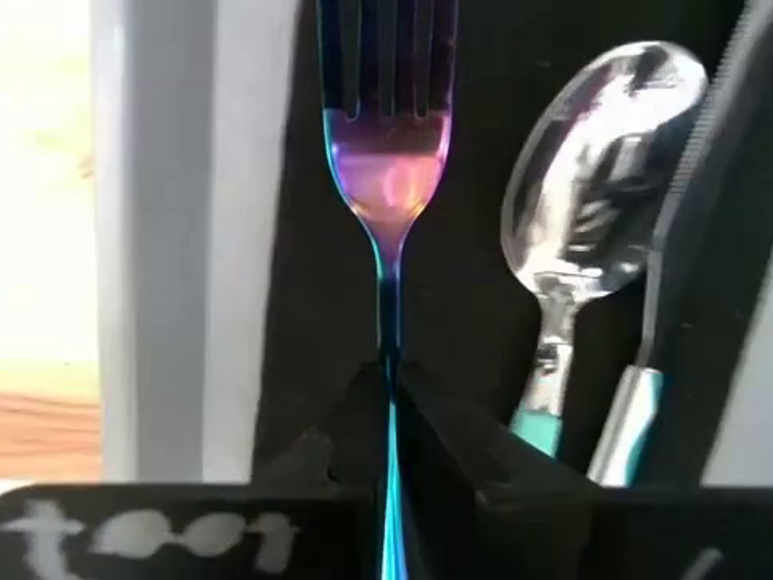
gripper has to go right for the knife at column 622, row 434?
1. No
2. Yes
2. Yes

My camera shows the knife at column 622, row 434; should I move up or down in this frame to point straight at it?
1. down
2. up
1. down

Would the hand remain short of the knife at column 622, row 434 following a 4 cm forward move along its axis?
1. Yes
2. No
2. No

